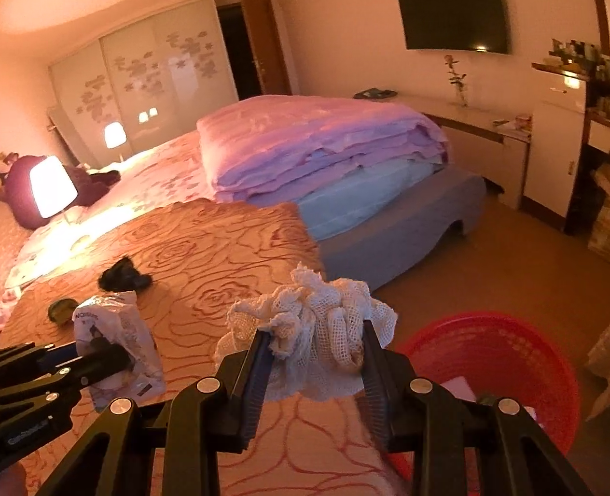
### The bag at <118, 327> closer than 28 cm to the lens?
Yes.

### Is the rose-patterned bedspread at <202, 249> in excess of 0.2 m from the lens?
Yes.

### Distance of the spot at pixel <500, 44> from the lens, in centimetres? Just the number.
116.5

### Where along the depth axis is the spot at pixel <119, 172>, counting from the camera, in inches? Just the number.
70.6

